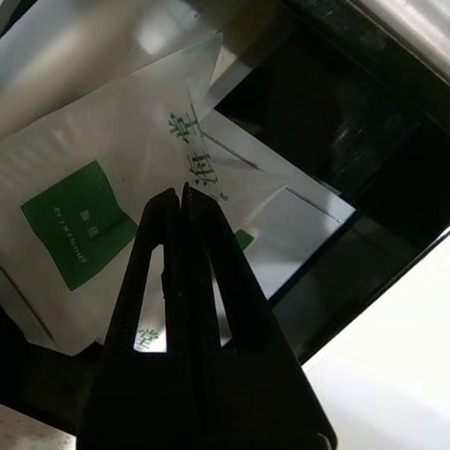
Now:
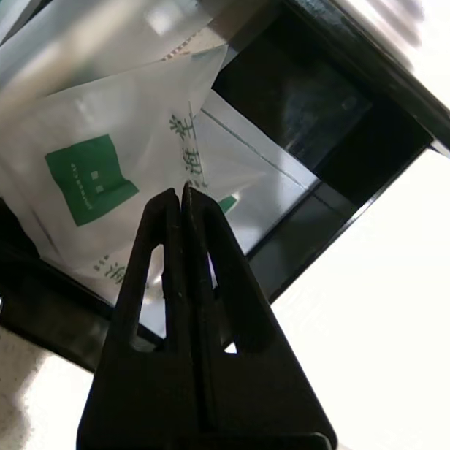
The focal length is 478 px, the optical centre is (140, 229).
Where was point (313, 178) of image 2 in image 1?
[350, 210]
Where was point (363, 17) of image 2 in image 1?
[415, 34]
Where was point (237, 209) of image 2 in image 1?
[255, 246]
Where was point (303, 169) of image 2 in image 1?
[336, 199]
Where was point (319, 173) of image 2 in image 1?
[357, 203]
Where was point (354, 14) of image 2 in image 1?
[402, 32]
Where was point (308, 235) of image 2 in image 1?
[341, 284]
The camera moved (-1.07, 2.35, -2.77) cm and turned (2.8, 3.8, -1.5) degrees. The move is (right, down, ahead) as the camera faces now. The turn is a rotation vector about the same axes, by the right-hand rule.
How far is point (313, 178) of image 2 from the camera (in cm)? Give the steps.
Same point in image 1: (350, 210)
Lens distortion: small
With the camera's turn undone = (350, 210) rotated by (-2.8, -3.8, 1.5) degrees = (313, 239)
Disparity in y = 239 − 178 = 61 px
Pixels from centre = 239 − 229 = 10 px
Depth = (focal length × move down − pixels from centre × move ahead) / disparity = (478 × 2.35 − 10 × (-2.77)) / 61 = (1123.3 − (-27.7)) / 61 = 1151 / 61 = 18.9 cm
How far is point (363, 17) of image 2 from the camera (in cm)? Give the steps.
Same point in image 1: (415, 34)
Lens distortion: small
With the camera's turn undone = (415, 34) rotated by (-2.8, -3.8, 1.5) degrees = (374, 73)
Disparity in y = 73 − 17 = 56 px
Pixels from centre = 73 − 229 = -156 px
Depth = (focal length × move down − pixels from centre × move ahead) / disparity = (478 × 2.35 − (-156) × (-2.77)) / 56 = (1123.3 − 432.12) / 56 = 691.18 / 56 = 12.3 cm
